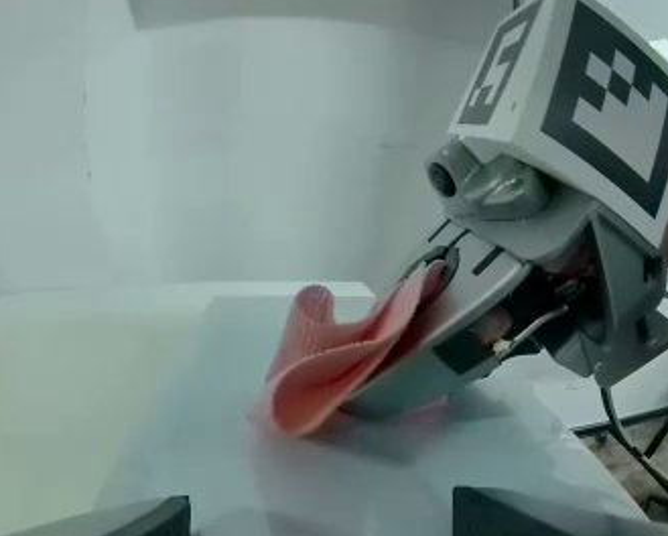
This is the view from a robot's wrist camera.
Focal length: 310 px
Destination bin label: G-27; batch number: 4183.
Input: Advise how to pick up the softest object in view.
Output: Pinch a fold and lift gently.
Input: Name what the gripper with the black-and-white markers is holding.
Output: A pink cloth.
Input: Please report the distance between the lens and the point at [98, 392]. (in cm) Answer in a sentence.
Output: The depth at the point at [98, 392] is 21.2cm.
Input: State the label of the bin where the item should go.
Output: The item should go in the bin labelled G-27.
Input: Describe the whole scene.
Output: A grey gripper device with black-and-white square markers on top reaches in from the right and holds a folded pink cloth over a pale, smooth surface. The tips of two dark fingers show at the bottom edge, and the background is a plain whitish wall.
